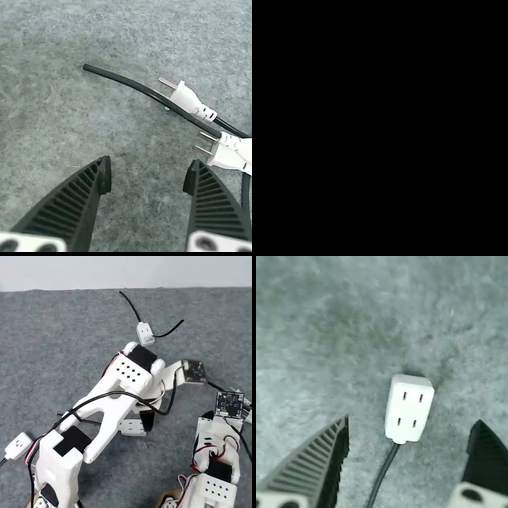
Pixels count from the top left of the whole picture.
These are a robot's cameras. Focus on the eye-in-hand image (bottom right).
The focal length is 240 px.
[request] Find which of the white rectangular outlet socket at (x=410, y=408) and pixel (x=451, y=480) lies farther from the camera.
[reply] pixel (x=451, y=480)
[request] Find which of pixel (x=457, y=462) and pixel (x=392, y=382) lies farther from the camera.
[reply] pixel (x=457, y=462)
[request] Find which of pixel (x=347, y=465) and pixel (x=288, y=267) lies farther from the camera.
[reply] pixel (x=347, y=465)
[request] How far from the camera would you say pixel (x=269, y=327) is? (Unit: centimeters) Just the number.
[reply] 17.6
